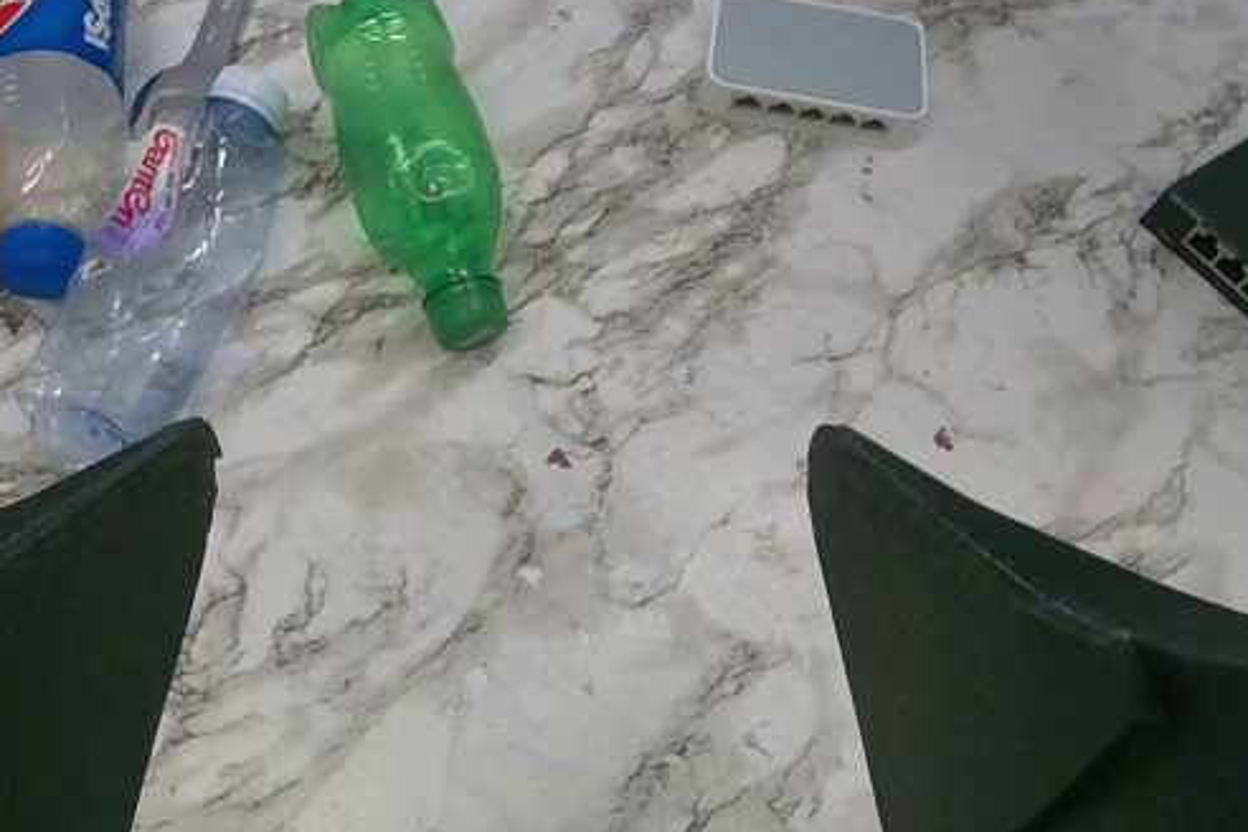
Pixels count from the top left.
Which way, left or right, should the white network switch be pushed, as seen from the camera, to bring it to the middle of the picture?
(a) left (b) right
(a) left
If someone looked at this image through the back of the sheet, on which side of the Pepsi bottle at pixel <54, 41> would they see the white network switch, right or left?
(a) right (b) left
(b) left
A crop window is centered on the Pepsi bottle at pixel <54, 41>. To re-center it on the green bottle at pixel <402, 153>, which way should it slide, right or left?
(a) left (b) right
(b) right
